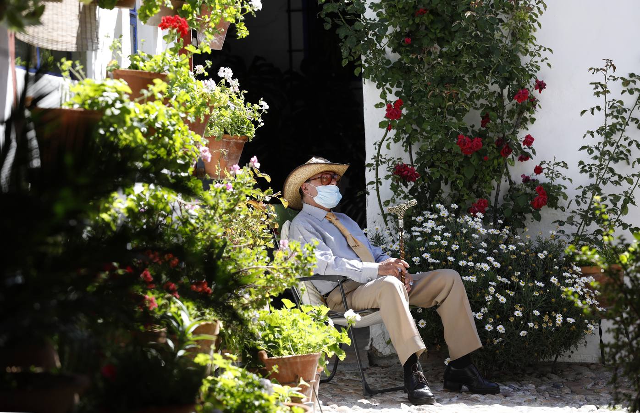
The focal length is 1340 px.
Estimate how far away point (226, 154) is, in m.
7.082
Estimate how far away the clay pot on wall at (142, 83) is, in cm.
501.6
